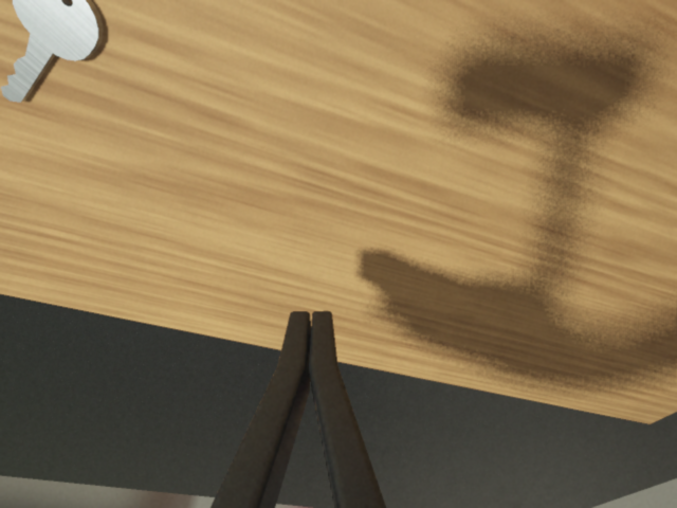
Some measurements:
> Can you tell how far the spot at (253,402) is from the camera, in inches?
I'd say 84.7in.
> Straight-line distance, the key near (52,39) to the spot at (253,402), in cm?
roughly 234.2cm
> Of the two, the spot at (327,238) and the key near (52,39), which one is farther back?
Looks like the spot at (327,238).
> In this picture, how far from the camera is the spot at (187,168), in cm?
The depth is 15.3cm.
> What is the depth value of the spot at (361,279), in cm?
About 19.7cm from the camera.
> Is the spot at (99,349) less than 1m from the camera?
No.
